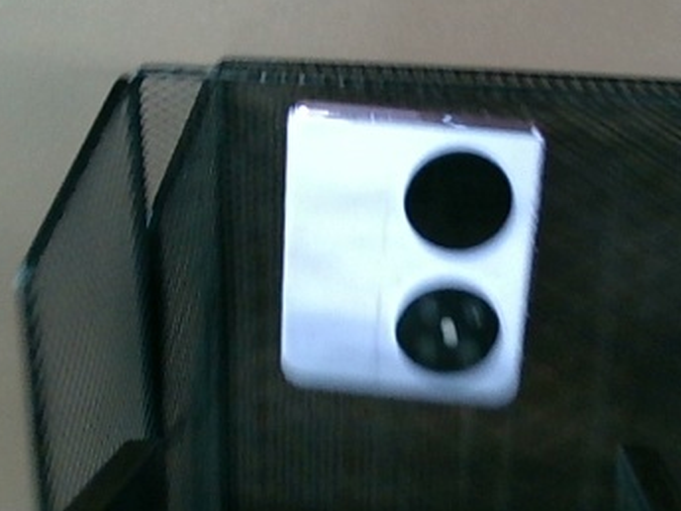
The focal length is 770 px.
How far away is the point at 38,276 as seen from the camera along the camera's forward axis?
205mm

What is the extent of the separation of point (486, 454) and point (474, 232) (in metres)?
0.144

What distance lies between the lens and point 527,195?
0.725 feet

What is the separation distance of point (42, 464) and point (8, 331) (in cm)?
16.4

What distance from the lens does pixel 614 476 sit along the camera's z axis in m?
0.326

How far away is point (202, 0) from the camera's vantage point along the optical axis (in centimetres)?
30.4

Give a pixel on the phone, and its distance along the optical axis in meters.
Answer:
[416,280], 0.233 meters

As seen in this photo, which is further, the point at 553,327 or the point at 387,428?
the point at 387,428

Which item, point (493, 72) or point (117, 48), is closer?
point (493, 72)

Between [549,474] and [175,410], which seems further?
[549,474]

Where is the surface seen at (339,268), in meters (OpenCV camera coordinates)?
(0.000, 0.004, 0.238)

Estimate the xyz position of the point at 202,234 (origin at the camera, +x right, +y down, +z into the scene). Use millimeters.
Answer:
(-53, -9, 315)

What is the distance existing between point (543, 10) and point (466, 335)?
131 millimetres

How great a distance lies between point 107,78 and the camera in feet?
1.054

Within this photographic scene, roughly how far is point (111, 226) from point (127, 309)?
0.094ft

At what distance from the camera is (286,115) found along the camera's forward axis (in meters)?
0.308

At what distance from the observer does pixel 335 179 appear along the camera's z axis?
0.228 metres

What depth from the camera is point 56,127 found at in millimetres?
331
